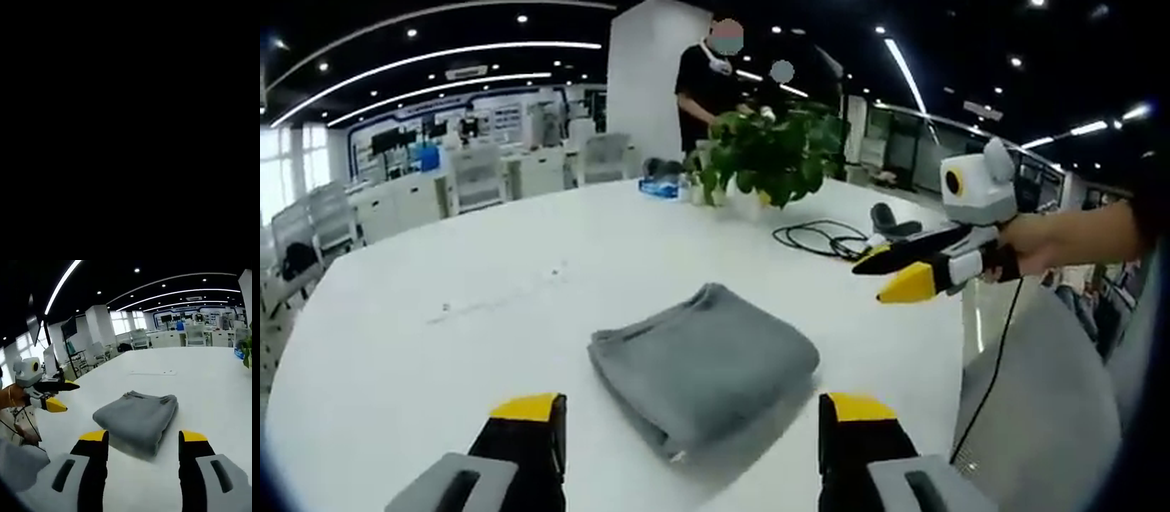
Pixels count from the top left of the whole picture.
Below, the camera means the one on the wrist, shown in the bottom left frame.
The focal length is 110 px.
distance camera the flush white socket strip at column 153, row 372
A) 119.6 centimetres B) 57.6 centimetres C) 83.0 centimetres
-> B
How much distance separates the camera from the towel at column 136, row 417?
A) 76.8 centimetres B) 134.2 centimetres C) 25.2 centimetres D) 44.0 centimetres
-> C
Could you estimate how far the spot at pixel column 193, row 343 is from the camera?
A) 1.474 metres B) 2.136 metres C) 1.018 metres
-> B
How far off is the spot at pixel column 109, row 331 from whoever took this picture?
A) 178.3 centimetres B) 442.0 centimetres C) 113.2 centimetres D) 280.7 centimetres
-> B
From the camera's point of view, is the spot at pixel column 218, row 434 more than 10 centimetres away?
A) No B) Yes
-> B
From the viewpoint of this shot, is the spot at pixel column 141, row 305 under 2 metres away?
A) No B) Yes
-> A
